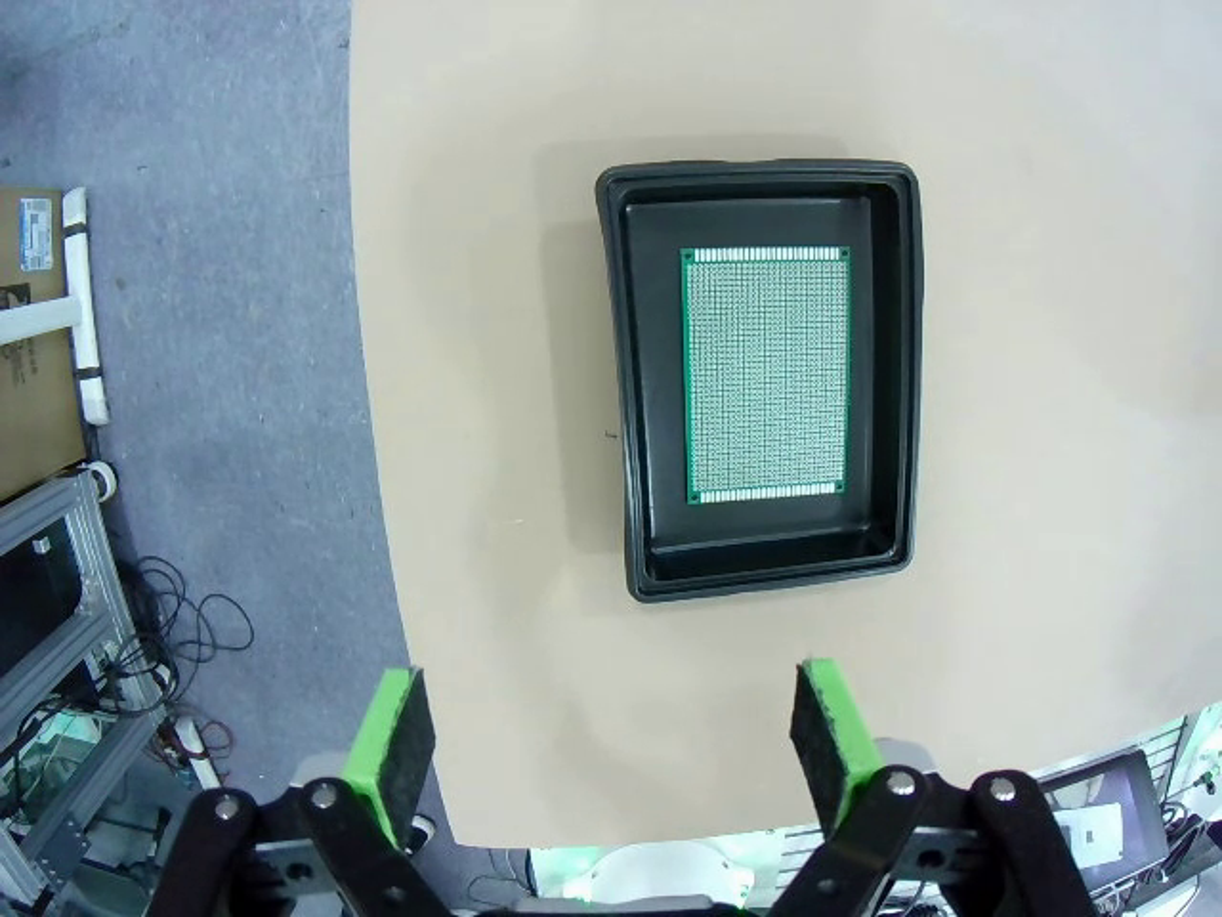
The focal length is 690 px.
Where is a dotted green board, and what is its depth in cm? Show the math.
Position in the image: (766, 310)
Edges: (765, 247), (772, 497)
Span in pixels = √((772 − 765)² + (497 − 247)²) = 250 px
True span ≈ 11.9 cm
Depth = focal length × true span ÷ span in pixels = 690 × 11.9 ÷ 250 = 32.8 cm
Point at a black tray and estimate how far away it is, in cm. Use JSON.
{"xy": [663, 209], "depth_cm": 28.7}
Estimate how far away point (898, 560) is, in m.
0.313
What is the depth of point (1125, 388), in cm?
32.2
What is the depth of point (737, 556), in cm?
32.6
